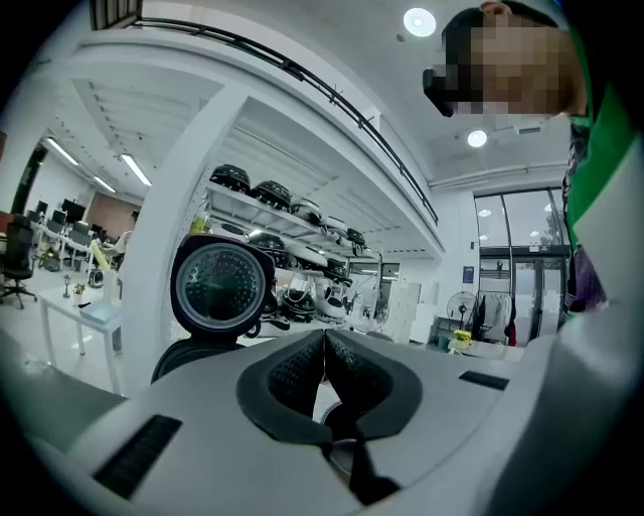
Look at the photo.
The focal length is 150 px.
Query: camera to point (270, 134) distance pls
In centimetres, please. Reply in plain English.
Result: Depth: 147 cm.
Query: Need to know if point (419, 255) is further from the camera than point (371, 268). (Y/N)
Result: N
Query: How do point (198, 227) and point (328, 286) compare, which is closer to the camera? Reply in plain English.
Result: It's point (198, 227).
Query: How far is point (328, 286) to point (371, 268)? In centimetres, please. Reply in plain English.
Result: Approximately 516 cm.
